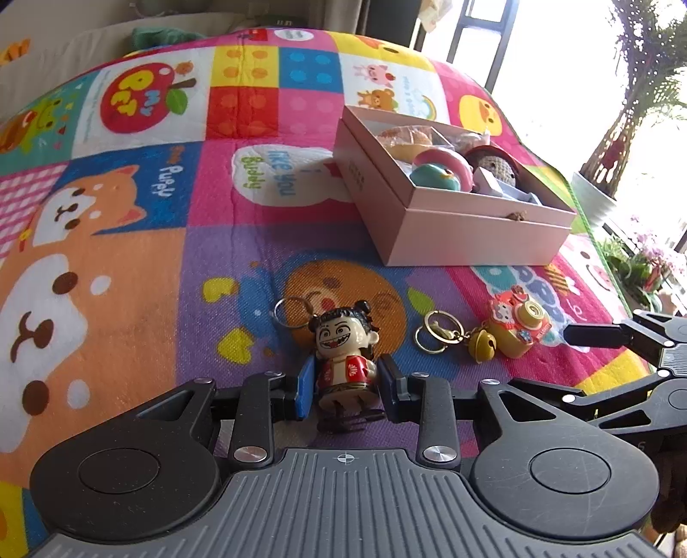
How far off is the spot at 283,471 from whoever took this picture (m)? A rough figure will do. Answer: 0.06 m
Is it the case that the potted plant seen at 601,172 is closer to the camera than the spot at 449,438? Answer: no
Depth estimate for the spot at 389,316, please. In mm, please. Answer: 205 mm
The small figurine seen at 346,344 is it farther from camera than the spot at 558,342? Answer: no
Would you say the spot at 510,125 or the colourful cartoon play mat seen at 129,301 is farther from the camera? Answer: the spot at 510,125
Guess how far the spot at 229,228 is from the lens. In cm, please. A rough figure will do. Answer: 24 cm
